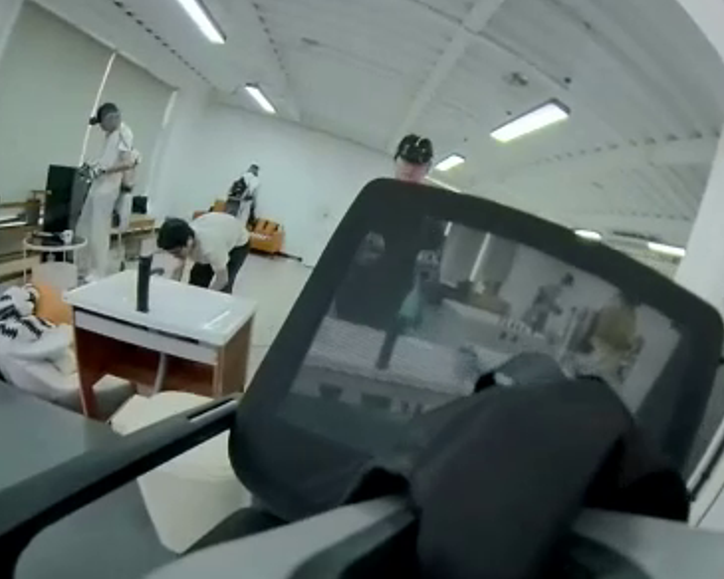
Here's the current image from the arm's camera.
Prompt: Pixel <641, 419> is how far from the chair at <375, 336>, in centimetres?
Response: Approx. 29.9 cm

Prompt: Need depth of the chair at <375, 336> from the camera. [centimetres]
Response: Approx. 33.3 cm

Prompt: If I'm looking through this camera, how far away is pixel <500, 149>, in centimetres?
Response: Approx. 391.3 cm

Prompt: So how far away from us is pixel <508, 266> in this picture, in centimetres?
Response: Approx. 30.8 cm

Prompt: Is distance camera to pixel <641, 419> smaller than 50 cm? True or false?
Response: True

Prompt: How far away from the viewer does pixel <467, 114> sit, in centimetres?
Response: Approx. 333.4 cm

Prompt: Quick check: how far is pixel <306, 389> from pixel <611, 349>, in centimetres?
Response: Approx. 33.9 cm

Prompt: Say the depth of pixel <715, 349>. [centimetres]
Response: Approx. 17.5 cm

